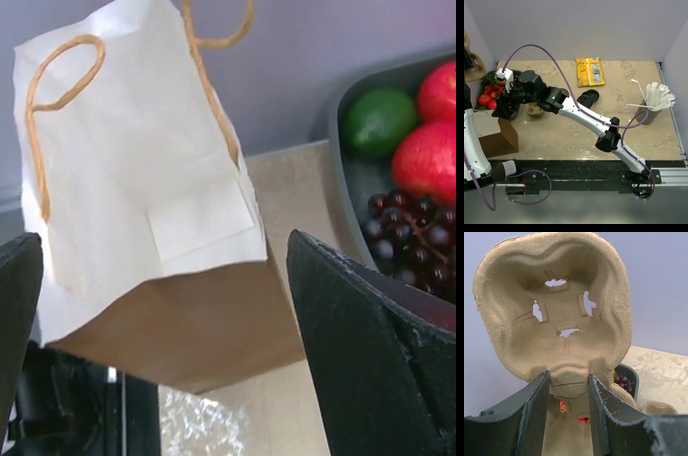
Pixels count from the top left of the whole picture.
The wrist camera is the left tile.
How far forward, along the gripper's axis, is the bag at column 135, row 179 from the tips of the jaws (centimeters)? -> 20.5 centimeters
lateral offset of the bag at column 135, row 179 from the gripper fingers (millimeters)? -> 30 millimeters left
